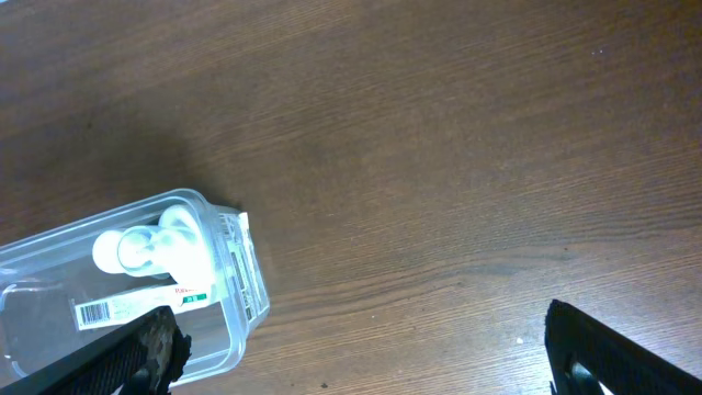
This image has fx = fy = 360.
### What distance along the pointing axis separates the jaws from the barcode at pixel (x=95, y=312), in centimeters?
16.2 centimeters

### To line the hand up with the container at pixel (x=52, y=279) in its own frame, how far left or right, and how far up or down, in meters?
left: 0.313 meters, down: 0.163 meters

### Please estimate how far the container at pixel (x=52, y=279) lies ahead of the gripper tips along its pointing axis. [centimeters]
22.7 centimeters

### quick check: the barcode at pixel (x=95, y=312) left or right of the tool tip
left

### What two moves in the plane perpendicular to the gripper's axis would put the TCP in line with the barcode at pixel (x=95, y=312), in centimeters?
left: 21.8 centimeters, down: 14.6 centimeters

